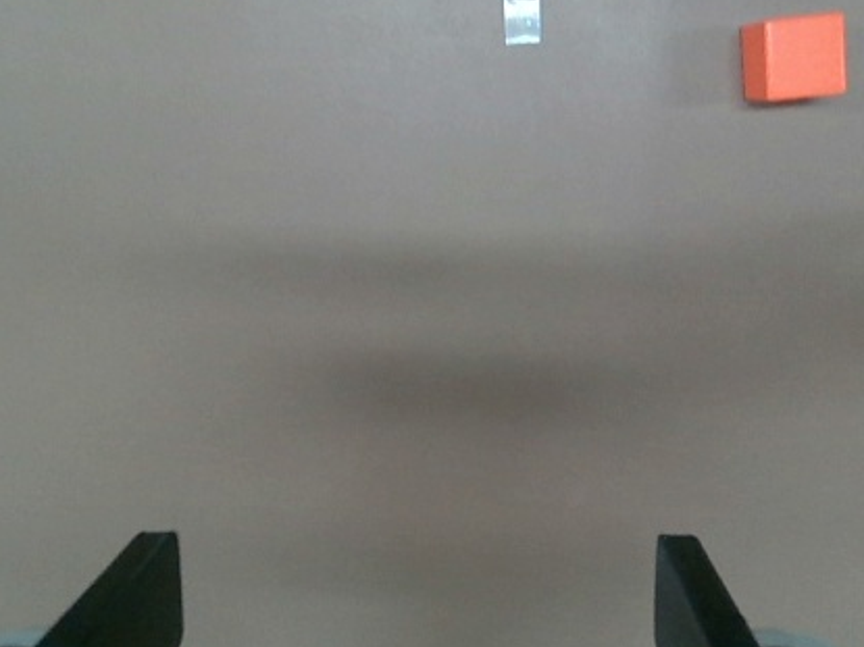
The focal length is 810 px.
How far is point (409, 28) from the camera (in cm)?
54.2
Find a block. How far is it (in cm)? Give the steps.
Location: (790, 53)
Opposite edges: (744, 61), (844, 55)
Span in the image = √((844 - 744)² + (61 - 55)²) = 100 px
Real span ≈ 6.0 cm
Depth = focal length × real span / span in the image = 810 × 6.0 / 100 = 48.6 cm
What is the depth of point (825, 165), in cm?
55.4
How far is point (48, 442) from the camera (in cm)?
60.4
